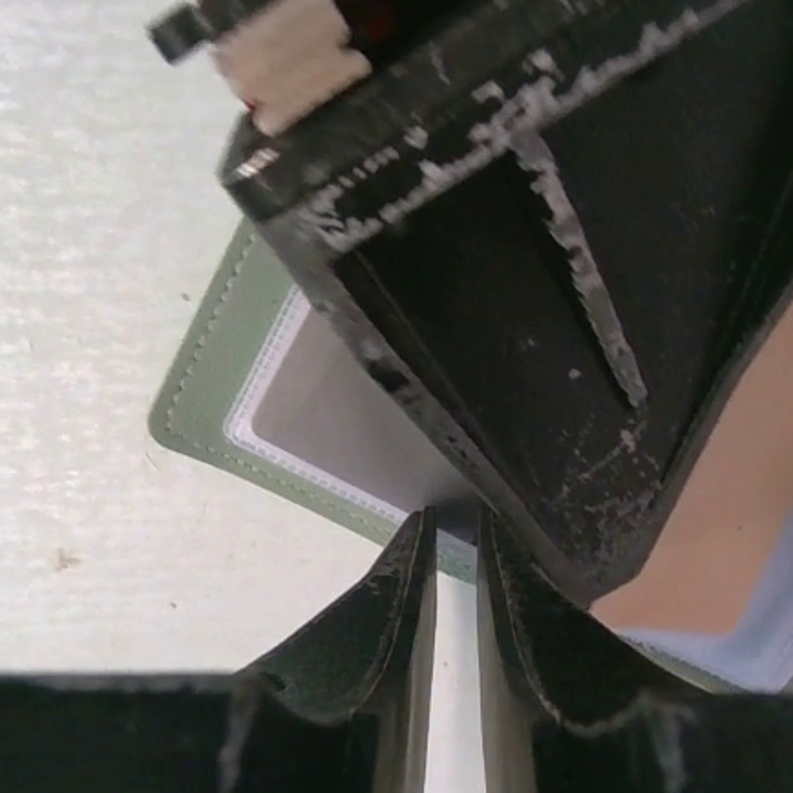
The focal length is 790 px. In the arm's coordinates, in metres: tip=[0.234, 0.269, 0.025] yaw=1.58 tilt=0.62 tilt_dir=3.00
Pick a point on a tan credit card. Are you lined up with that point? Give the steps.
Tan credit card: pixel (779, 430)
Going straight down, the gripper lands at: (448, 500)
Offset right in the picture ≈ 0.063 m
Offset up in the picture ≈ 0.017 m
Picture right, in the arm's axes = (cos(yaw), sin(yaw)) = (cos(1.58), sin(1.58)) = (-0.009, 1.000)
Picture up, in the arm's axes = (-sin(yaw), cos(yaw)) = (-1.000, -0.009)
Move = offset right * picture right + offset up * picture up = 0.063 * (-0.009, 1.000) + 0.017 * (-1.000, -0.009) = (-0.018, 0.063) m
New position = tip + move = (0.234, 0.269) + (-0.018, 0.063) = (0.216, 0.332) m
Distance to move = sqrt((-0.018)^2 + 0.063^2) = 0.066 m
Lined up (within 0.02 m)? 0.066 >= 0.02, so no
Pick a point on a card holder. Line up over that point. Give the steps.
Card holder: pixel (285, 412)
Going straight down, the gripper lands at: (448, 500)
Offset right in the picture ≈ -0.031 m
Offset up in the picture ≈ 0.020 m
Picture right, in the arm's axes = (cos(yaw), sin(yaw)) = (cos(1.58), sin(1.58)) = (-0.009, 1.000)
Picture up, in the arm's axes = (-sin(yaw), cos(yaw)) = (-1.000, -0.009)
Move = offset right * picture right + offset up * picture up = -0.031 * (-0.009, 1.000) + 0.020 * (-1.000, -0.009) = (-0.020, -0.031) m
New position = tip + move = (0.234, 0.269) + (-0.020, -0.031) = (0.214, 0.238) m
Distance to move = sqrt((-0.020)^2 + (-0.031)^2) = 0.037 m
Lined up before the move (within 0.02 m)? 0.037 >= 0.02, so no
